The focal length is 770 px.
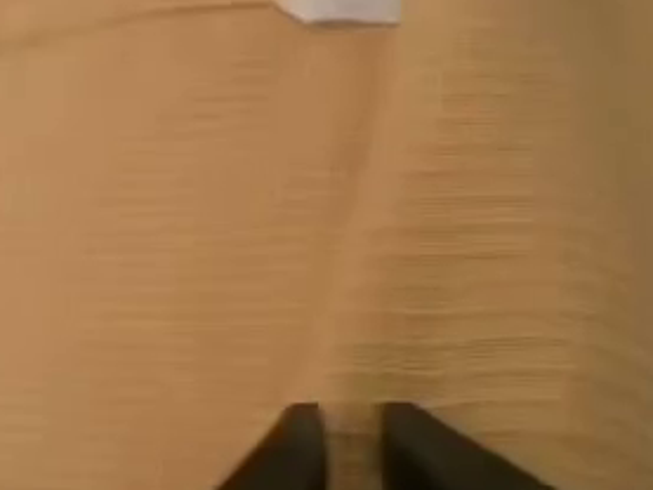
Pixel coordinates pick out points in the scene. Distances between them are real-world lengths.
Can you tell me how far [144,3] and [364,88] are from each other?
0.075 m

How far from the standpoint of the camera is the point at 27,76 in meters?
0.214

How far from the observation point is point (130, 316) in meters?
0.165

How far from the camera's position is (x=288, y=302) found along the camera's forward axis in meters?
0.157

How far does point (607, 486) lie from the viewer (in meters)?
0.112

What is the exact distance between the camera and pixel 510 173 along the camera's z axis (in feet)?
0.435

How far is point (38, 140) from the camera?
7.87 inches

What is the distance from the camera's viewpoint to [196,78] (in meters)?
0.195

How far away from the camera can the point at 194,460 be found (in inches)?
5.71

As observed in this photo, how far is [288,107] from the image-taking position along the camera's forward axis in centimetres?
18.2

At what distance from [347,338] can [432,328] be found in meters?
0.013

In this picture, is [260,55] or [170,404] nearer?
[170,404]

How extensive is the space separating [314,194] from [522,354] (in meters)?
0.065

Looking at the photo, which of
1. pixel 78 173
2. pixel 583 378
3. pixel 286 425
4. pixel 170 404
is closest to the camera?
pixel 286 425

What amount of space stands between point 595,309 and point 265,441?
6.1 cm

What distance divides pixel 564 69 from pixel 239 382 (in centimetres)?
8.5

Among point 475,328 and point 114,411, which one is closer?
point 475,328

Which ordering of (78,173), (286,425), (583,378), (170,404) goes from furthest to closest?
(78,173), (170,404), (583,378), (286,425)

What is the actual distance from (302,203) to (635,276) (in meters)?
0.069

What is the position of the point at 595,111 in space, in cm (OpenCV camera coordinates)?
(4.8, -2.3, 14.3)

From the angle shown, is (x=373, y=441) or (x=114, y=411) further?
(x=114, y=411)

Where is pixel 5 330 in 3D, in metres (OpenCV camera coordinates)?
(-0.075, 0.020, 0.172)

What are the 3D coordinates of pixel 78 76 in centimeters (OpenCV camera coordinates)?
(-6.7, -4.6, 20.8)
